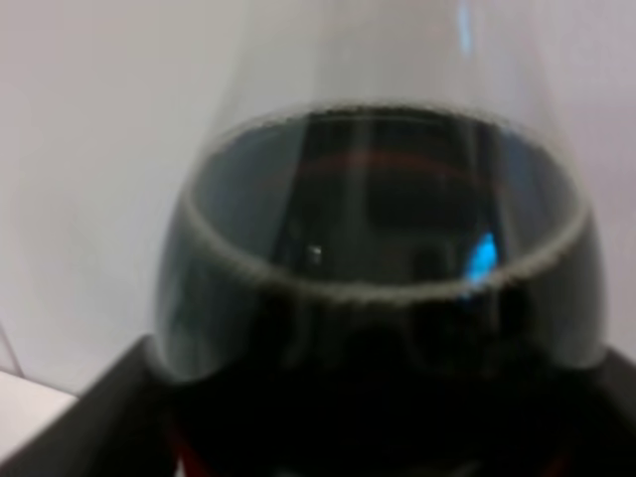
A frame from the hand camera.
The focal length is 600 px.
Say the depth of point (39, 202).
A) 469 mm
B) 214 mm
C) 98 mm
B
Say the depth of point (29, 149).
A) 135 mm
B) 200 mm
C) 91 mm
B
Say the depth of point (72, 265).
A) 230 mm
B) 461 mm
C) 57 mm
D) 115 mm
A
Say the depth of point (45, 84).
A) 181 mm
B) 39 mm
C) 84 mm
A
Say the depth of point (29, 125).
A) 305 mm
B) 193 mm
B
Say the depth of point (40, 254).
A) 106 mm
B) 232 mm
B
